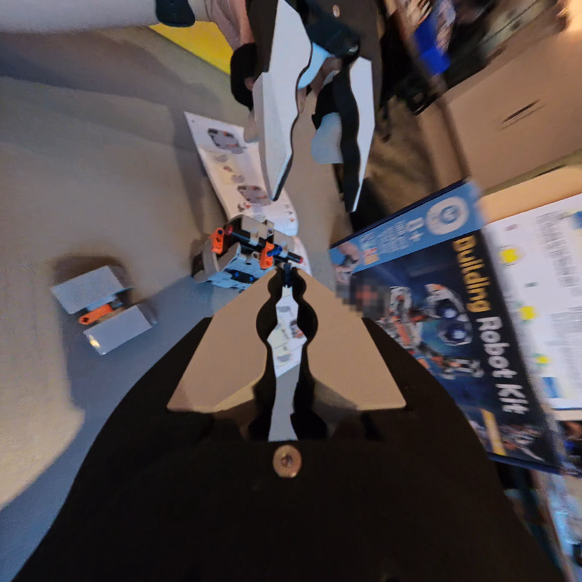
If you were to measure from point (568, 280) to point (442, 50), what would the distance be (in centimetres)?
216.4

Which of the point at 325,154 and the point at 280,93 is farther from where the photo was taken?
the point at 325,154

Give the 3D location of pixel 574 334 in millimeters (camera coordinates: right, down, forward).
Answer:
(387, 60, 333)

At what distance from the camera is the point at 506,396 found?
0.870 feet

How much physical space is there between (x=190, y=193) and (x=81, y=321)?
0.597ft

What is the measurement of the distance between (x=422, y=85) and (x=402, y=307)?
2903mm

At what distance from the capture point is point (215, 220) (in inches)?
12.32

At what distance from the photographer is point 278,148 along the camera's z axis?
0.14 meters

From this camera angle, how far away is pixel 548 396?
35.3 cm

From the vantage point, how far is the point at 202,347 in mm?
82

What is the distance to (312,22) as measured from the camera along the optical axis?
0.481 feet

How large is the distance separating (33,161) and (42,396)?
0.19 m

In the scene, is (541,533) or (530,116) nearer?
(541,533)

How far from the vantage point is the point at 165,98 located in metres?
0.31

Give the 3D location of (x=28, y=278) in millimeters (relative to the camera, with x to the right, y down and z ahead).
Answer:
(-205, -10, 191)

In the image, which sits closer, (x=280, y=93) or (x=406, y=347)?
(x=280, y=93)

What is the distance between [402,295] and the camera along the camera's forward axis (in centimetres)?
35.2

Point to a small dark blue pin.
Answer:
[287,277]
